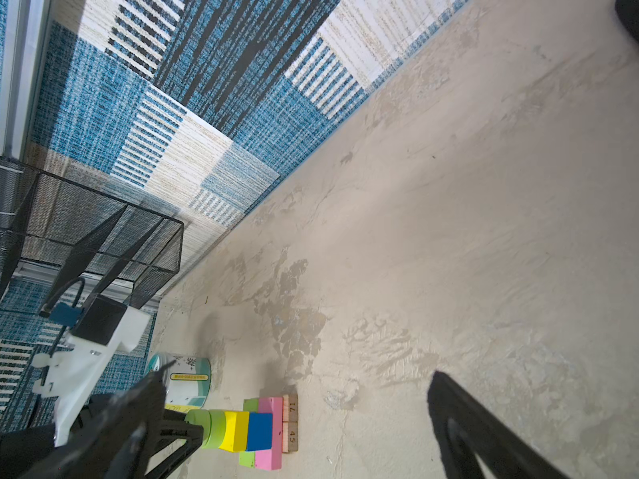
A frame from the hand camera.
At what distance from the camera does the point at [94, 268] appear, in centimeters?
about 64.9 cm

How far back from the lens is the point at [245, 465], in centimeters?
about 28.9 cm

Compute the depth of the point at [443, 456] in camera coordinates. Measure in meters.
about 0.090 m

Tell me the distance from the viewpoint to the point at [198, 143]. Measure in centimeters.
about 46.8 cm

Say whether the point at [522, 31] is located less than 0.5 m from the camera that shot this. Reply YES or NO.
YES

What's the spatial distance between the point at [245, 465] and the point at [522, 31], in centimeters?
about 49.9 cm

